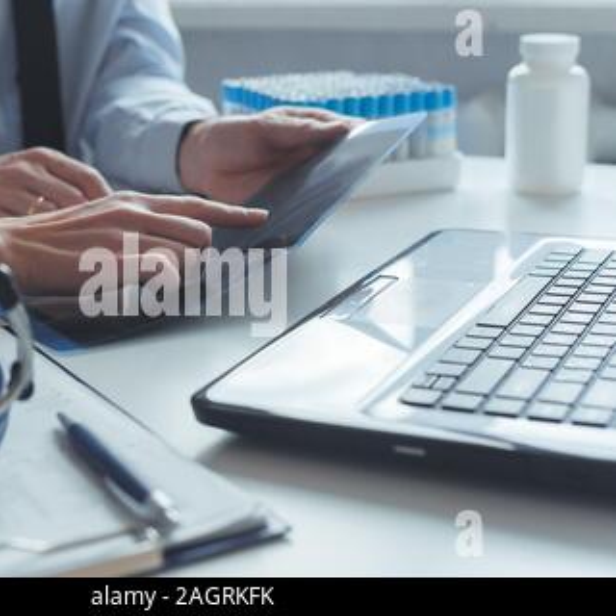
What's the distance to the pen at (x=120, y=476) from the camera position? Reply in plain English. That's 110 centimetres.
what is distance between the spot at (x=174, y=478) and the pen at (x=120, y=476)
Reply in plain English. Straight line: 3 centimetres.
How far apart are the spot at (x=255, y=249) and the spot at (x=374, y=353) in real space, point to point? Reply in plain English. About 20 centimetres, straight-line.
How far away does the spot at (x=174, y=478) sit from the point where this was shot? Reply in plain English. About 111 centimetres.
